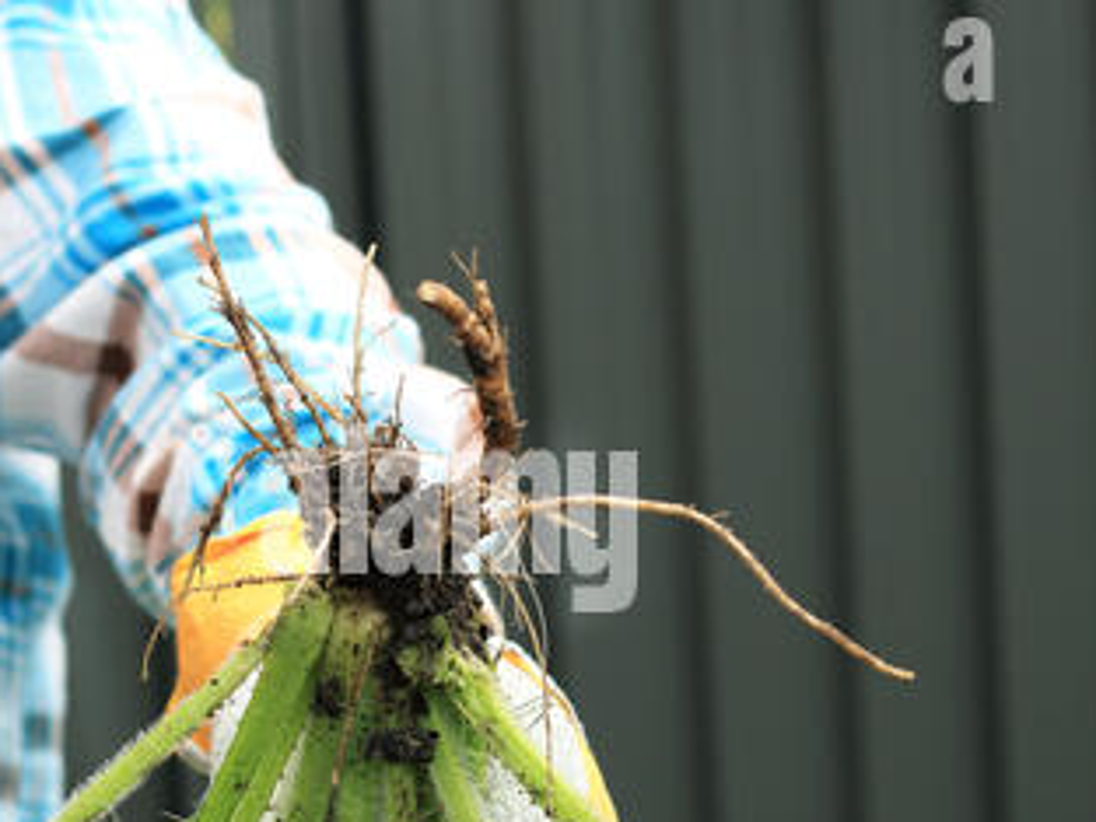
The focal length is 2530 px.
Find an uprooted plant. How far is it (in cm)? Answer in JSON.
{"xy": [365, 778], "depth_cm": 74.5}
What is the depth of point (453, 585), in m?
0.782
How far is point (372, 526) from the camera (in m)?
0.768
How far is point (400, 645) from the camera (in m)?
0.755
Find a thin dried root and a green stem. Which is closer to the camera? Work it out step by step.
Thin dried root: at (737, 550), depth ~ 81.9 cm
Green stem: at (239, 802), depth ~ 73.6 cm
Depths: 73.6 < 81.9
Closer: green stem
